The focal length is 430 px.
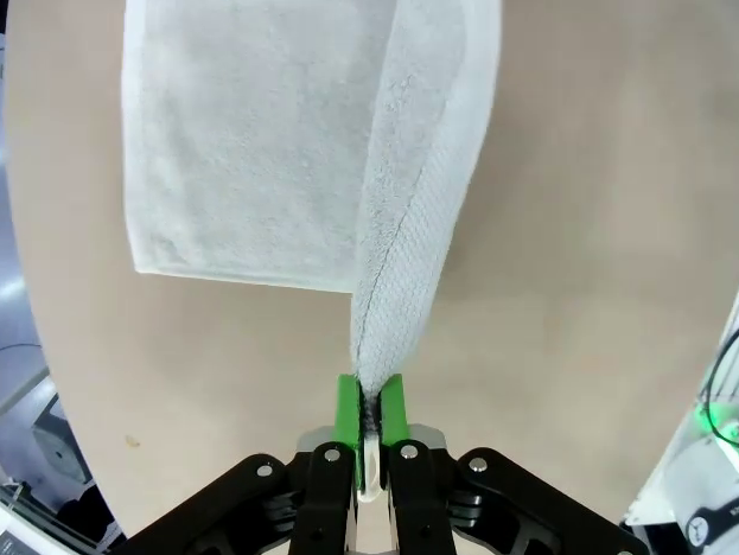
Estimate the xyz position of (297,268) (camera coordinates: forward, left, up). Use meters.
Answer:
(0.270, 0.046, 0.006)

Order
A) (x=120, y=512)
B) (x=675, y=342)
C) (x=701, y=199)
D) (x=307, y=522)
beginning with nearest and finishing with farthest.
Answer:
1. (x=307, y=522)
2. (x=701, y=199)
3. (x=675, y=342)
4. (x=120, y=512)

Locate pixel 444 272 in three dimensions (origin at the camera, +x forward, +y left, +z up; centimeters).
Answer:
(25.6, -4.5, 0.3)

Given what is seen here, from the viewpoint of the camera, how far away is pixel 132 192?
268 mm

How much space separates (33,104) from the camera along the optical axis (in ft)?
0.832

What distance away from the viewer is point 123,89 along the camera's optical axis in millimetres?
239

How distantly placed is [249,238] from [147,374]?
16.9 cm

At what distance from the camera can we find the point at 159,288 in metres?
0.294

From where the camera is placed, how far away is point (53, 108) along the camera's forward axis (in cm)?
25.2

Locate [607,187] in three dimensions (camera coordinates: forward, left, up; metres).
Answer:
(0.220, -0.138, 0.053)

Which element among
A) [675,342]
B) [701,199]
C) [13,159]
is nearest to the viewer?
[701,199]

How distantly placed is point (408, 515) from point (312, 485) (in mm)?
24

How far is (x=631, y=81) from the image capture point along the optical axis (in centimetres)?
19.4

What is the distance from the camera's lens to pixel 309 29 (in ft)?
0.700

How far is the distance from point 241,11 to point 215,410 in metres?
0.298

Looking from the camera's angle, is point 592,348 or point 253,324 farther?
point 253,324

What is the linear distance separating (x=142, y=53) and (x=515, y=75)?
23.1 centimetres

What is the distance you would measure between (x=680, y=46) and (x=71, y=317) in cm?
50.5

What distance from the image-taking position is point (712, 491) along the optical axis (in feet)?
1.151

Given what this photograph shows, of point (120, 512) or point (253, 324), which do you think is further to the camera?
point (120, 512)

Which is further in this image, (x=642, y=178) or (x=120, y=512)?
(x=120, y=512)

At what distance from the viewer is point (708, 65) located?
177mm

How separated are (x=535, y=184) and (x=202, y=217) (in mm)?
208
